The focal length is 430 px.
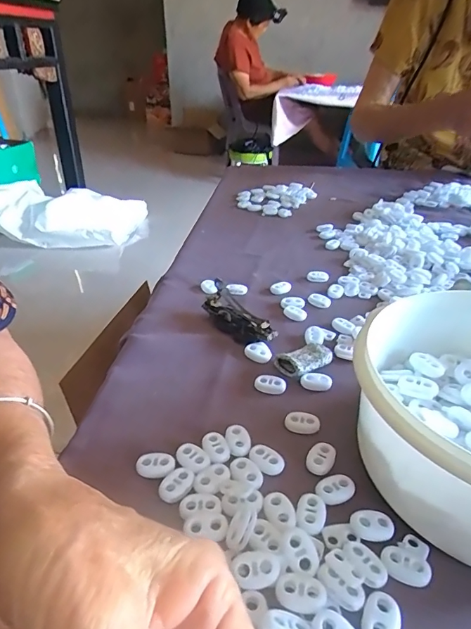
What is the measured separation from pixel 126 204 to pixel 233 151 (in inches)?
32.75

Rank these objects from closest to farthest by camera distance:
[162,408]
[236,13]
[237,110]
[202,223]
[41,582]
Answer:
[41,582] → [162,408] → [202,223] → [236,13] → [237,110]

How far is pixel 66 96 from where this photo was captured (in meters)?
1.974

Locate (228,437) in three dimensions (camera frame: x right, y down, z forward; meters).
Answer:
(-0.005, 0.078, 0.270)

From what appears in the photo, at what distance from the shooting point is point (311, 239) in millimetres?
571

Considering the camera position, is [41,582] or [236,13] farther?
[236,13]

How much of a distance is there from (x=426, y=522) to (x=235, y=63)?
100.60 inches

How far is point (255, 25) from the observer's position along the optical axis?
218.3cm

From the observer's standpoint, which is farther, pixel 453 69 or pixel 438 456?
pixel 453 69

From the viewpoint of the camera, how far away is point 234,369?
336 millimetres

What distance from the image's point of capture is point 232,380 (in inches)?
12.84

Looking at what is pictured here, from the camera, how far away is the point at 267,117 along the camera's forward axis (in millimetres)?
2391

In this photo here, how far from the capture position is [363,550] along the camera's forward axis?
20.8 centimetres

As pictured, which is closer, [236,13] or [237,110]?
[236,13]

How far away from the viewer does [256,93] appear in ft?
7.624

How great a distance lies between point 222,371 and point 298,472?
106 mm

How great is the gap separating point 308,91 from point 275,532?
2.413 meters

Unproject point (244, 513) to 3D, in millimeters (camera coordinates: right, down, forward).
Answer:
(5, 104, 224)

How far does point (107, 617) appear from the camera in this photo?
11.8 centimetres

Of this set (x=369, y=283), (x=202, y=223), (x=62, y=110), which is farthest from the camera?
(x=62, y=110)

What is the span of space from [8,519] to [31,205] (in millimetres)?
1873

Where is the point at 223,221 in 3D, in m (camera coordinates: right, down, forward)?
(-0.017, -0.136, 0.631)

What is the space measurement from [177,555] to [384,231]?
47.4 centimetres
